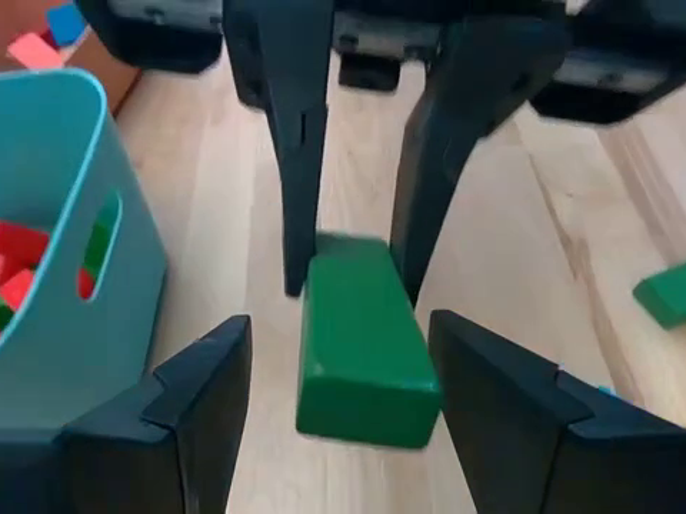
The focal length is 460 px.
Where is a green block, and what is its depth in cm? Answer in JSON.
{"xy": [368, 401], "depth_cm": 7.7}
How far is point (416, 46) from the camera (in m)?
0.137
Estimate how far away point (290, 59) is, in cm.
11.7
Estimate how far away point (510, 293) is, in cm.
25.3
